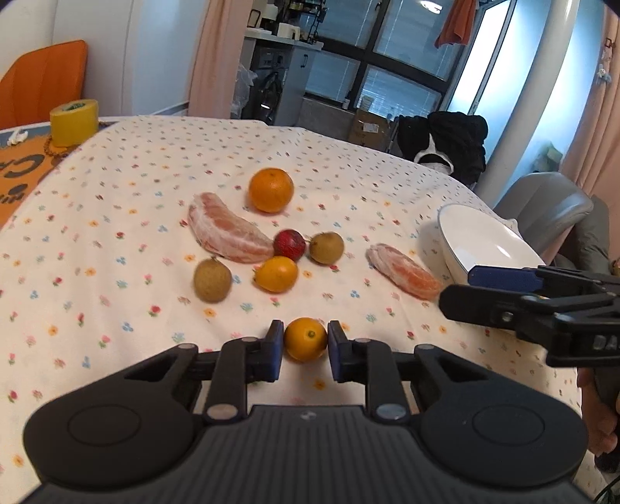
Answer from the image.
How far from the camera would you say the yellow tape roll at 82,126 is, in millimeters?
277 millimeters
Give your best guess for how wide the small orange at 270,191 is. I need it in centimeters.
4.0 centimeters
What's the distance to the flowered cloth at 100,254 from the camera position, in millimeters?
171 millimeters
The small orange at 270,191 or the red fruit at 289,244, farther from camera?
The small orange
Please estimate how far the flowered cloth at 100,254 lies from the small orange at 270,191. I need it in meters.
0.151 meters
